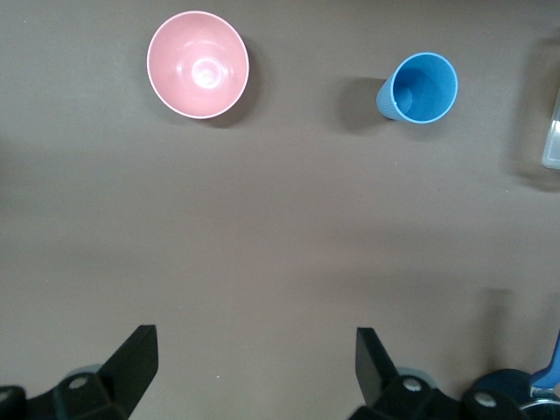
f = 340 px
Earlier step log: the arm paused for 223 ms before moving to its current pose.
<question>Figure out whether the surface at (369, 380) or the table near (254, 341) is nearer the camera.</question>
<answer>surface at (369, 380)</answer>
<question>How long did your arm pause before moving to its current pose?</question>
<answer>It paused for 223 ms.</answer>
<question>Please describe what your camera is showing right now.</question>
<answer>A plain greyish surface holds a few pieces of tableware near the top, with black gripper fingers at the bottom and some partly visible items at the right edge.</answer>
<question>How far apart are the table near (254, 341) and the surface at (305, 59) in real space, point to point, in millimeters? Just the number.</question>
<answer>462</answer>
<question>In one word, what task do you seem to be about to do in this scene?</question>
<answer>Grasping</answer>
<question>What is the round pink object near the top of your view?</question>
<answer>It is a pink bowl.</answer>
